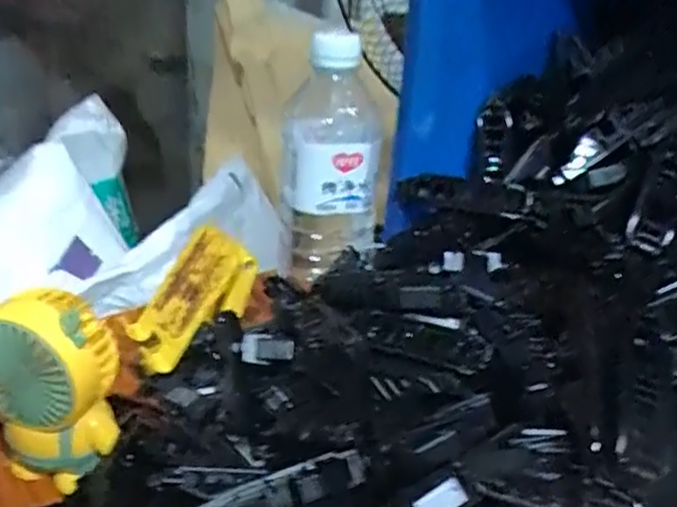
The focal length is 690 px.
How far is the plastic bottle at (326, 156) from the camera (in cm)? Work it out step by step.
Opposite edges: (328, 27), (328, 269)
Physical size ~ 16.7 cm
Apparent size = 269 - 27 = 242 px
Distance from the camera = focal length * physical size / apparent size = 690 * 16.7 / 242 = 47.6 cm
